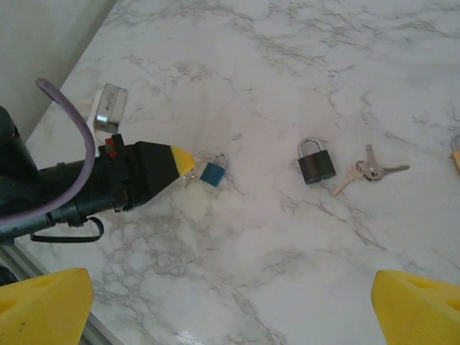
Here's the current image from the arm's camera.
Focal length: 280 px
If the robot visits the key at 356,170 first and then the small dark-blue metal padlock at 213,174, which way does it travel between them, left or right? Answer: left
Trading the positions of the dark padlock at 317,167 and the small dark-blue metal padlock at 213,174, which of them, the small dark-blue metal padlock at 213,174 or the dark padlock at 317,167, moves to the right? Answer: the small dark-blue metal padlock
